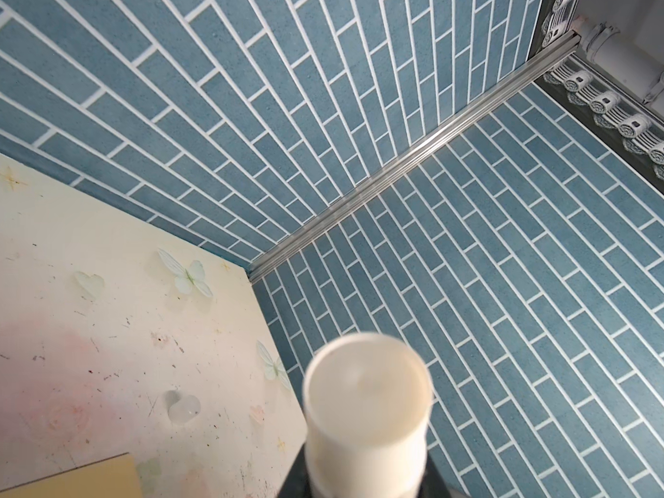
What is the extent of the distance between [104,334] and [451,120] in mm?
774

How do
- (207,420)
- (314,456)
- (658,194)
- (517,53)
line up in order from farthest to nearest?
(517,53) > (658,194) > (207,420) > (314,456)

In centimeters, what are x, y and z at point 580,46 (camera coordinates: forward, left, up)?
(73.9, -59.0, 44.6)

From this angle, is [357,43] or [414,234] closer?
[357,43]

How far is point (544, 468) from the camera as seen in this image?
1.724 ft

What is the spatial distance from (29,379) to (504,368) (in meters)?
0.681

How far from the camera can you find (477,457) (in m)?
0.569

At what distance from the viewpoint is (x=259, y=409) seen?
21.40 inches

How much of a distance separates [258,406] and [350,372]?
1.812 ft

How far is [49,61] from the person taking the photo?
39.7 cm

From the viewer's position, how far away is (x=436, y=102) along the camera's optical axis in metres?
0.722

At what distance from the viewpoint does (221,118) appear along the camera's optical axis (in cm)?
53.2

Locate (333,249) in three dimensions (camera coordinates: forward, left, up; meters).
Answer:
(0.818, -0.009, -0.006)

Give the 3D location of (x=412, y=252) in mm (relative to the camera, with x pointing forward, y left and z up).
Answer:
(740, -192, -11)

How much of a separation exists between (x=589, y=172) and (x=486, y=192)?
0.207 meters

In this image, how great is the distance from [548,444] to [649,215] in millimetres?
459

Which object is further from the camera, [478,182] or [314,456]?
[478,182]

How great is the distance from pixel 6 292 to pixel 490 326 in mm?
707

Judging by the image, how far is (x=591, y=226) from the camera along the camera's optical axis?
0.615 meters

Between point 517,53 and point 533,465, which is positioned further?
point 517,53

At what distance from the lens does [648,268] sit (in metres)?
0.556

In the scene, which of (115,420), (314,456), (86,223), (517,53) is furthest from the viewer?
(517,53)

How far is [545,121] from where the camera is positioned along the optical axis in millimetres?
720
